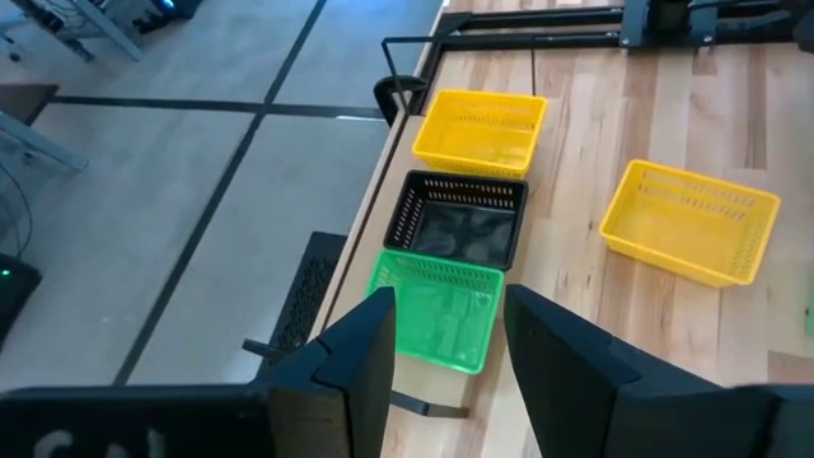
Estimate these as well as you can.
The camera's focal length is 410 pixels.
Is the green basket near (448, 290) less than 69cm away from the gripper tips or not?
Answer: yep
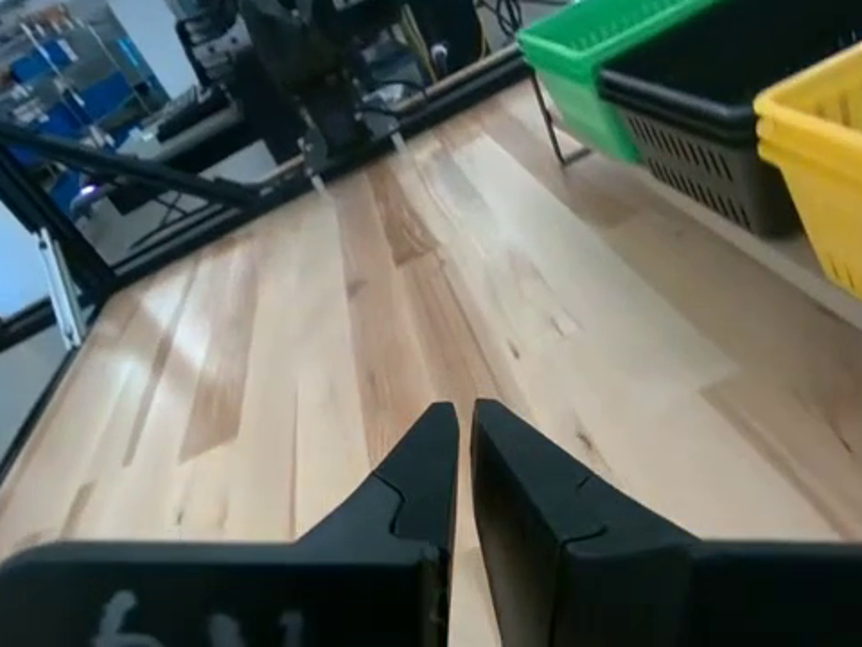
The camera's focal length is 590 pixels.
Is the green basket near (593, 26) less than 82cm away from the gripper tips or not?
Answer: yep
